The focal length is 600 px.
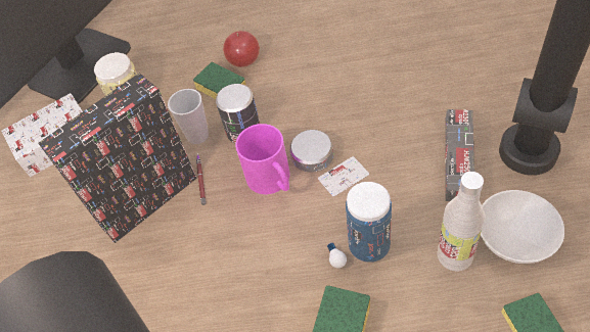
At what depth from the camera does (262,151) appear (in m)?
1.180

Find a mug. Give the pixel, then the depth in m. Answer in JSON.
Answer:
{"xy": [262, 148], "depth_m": 1.172}

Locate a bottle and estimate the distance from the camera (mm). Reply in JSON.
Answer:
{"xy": [462, 225], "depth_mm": 904}

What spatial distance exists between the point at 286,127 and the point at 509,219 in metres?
0.467

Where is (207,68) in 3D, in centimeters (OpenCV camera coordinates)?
(-19.6, -21.6, 132.4)

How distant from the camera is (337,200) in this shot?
112.7cm

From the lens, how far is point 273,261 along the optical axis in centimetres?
106.9

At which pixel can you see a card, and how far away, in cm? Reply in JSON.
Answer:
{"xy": [343, 176], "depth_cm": 115.7}

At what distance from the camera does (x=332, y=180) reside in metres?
1.154

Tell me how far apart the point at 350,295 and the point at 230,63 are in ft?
2.108

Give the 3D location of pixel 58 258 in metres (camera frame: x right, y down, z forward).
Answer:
(-0.188, 0.074, 0.471)

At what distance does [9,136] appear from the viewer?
1228 mm

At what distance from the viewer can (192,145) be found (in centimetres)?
124.3

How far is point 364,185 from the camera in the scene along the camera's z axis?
0.958 meters

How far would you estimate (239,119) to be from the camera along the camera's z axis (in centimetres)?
116.1

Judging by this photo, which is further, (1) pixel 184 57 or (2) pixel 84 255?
(1) pixel 184 57

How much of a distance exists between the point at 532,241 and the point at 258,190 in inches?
19.48

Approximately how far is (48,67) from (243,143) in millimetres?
606
